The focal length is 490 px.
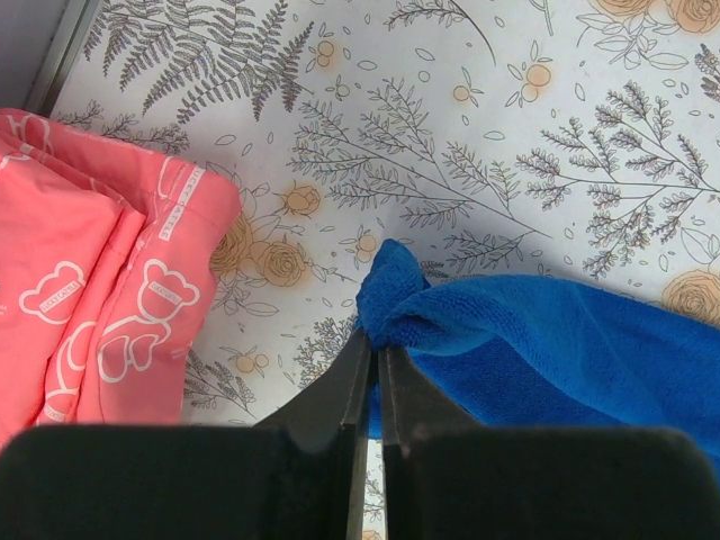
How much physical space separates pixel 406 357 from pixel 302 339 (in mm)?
186

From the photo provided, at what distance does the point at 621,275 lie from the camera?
0.268m

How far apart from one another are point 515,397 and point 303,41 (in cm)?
22.9

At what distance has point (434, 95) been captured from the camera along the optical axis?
10.43 inches

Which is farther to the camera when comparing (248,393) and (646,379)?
(248,393)

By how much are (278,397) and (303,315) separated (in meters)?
0.055

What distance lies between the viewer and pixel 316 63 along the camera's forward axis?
26.9 cm

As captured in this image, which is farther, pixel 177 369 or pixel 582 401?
pixel 177 369

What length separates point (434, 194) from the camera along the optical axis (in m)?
0.272

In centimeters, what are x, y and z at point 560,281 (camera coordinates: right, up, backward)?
(10.5, -0.6, -24.8)

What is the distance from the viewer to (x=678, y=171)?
10.10 inches

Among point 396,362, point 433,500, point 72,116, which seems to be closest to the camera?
point 433,500

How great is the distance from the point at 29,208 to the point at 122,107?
0.093 metres

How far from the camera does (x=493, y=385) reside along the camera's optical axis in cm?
26.3

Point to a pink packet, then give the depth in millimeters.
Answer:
(41, 270), 227 millimeters

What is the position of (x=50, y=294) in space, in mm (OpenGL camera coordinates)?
(-142, -11, -228)

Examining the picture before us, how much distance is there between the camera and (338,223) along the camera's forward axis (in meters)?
0.281

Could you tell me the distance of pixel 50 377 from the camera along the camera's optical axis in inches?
9.37
